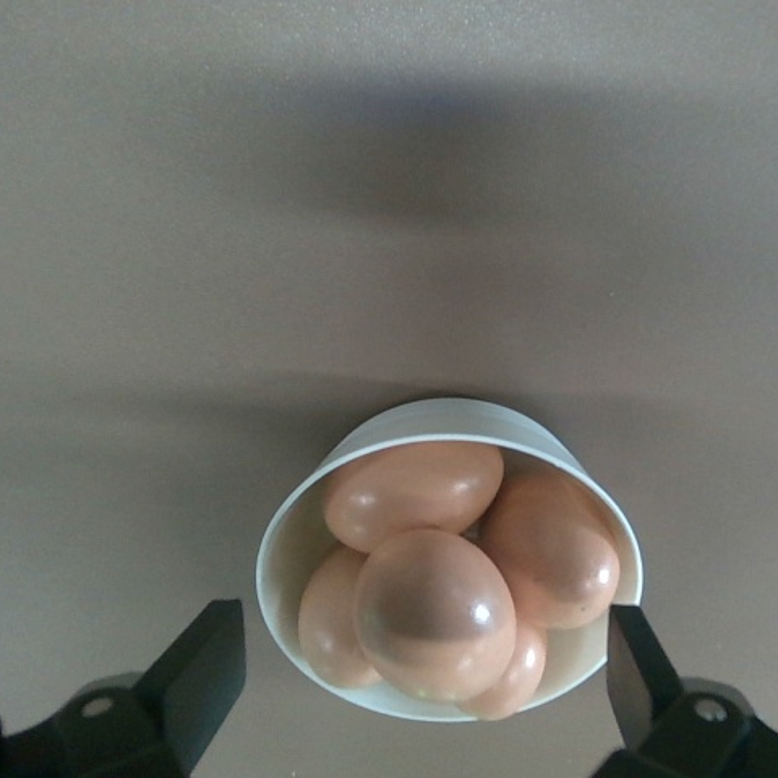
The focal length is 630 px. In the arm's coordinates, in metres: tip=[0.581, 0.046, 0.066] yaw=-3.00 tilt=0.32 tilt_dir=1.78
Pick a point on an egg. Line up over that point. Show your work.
Egg: pixel (435, 619)
Spot straight below the gripper: (433, 610)
Offset right in the picture ≈ 0.001 m
Offset up in the picture ≈ -0.003 m
Picture right, in the arm's axes = (cos(yaw), sin(yaw)) = (cos(-3.00), sin(-3.00)) = (-0.990, -0.141)
Picture up, in the arm's axes = (-sin(yaw), cos(yaw)) = (0.141, -0.990)
Move = offset right · picture right + offset up · picture up = 0.001 · (-0.990, -0.141) + (-0.003) · (0.141, -0.990) = (-0.001, 0.003) m
Goal = tip + move = (0.581, 0.046) + (-0.001, 0.003) = (0.580, 0.049) m
Length of the move = √((-0.001)² + 0.003²) = 0.003 m
Lined up already (within 0.02 m)? 0.003 < 0.02, so yes
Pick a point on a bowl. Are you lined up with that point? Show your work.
Bowl: pixel (295, 543)
Spot straight below the gripper: (433, 610)
Offset right in the picture ≈ -0.046 m
Offset up in the picture ≈ -0.008 m (measured in the arm's xy plane; from this camera angle, the point appears above the landing spot)
Picture right, in the arm's axes = (cos(yaw), sin(yaw)) = (cos(-3.00), sin(-3.00)) = (-0.990, -0.141)
Picture up, in the arm's axes = (-sin(yaw), cos(yaw)) = (0.141, -0.990)
Move = offset right · picture right + offset up · picture up = -0.046 · (-0.990, -0.141) + (-0.008) · (0.141, -0.990) = (0.044, 0.014) m
Goal = tip + move = (0.581, 0.046) + (0.044, 0.014) = (0.625, 0.060) m
Length of the move = √(0.044² + 0.014²) = 0.046 m
Lined up (within 0.02 m)? 0.046 ≥ 0.02, so no
